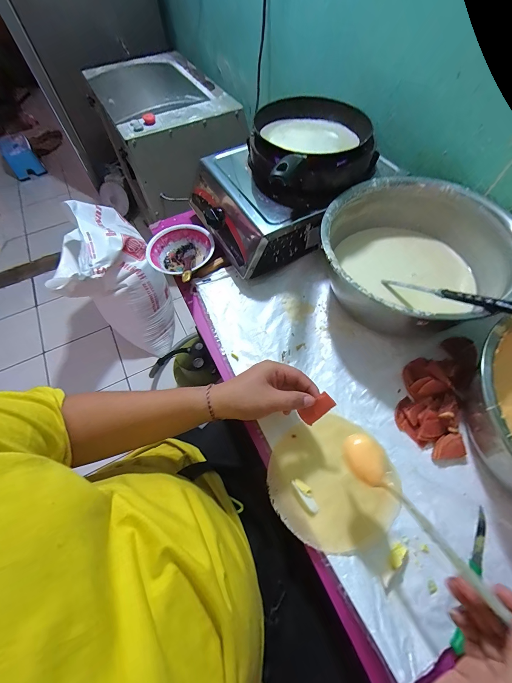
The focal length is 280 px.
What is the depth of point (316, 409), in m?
0.362
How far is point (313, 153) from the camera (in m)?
0.484
